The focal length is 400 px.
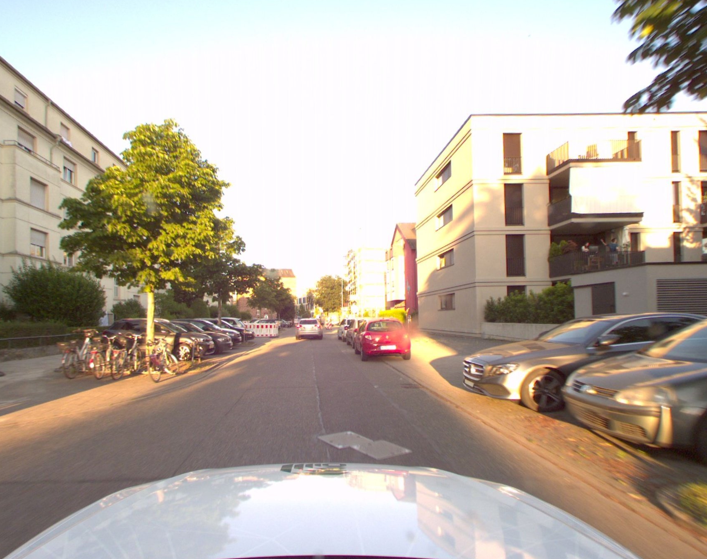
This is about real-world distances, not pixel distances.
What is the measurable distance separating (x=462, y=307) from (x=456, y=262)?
9.76 ft

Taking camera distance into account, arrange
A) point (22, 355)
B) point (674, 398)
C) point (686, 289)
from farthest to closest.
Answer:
point (686, 289) > point (22, 355) > point (674, 398)

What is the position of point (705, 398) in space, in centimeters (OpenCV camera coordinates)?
(338, 116, 425)

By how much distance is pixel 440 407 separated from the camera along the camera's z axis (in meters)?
6.92

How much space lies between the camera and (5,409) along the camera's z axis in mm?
6475

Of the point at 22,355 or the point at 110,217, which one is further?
the point at 22,355

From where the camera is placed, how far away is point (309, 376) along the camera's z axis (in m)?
10.2

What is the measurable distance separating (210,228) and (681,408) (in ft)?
37.9

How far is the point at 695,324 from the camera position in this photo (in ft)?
18.6

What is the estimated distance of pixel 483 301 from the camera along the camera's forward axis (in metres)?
23.7

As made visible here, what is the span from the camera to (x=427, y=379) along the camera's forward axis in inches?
393

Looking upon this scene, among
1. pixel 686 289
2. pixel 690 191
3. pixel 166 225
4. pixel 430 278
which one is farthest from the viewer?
pixel 430 278

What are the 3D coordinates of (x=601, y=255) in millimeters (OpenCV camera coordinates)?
(12694, -1134, 22659)

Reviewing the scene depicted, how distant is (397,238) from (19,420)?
172ft

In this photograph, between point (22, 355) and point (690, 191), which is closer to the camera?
point (22, 355)

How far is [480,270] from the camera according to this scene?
2388 cm

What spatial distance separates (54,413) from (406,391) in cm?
662

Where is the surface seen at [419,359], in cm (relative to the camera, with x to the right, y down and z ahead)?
(217, 275, 1400)

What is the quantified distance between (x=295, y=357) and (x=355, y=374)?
4928 millimetres

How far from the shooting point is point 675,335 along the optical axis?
18.7 feet

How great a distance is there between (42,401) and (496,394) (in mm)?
8494

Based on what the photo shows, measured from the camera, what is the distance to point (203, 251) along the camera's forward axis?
12.6 meters

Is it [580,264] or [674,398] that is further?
[580,264]
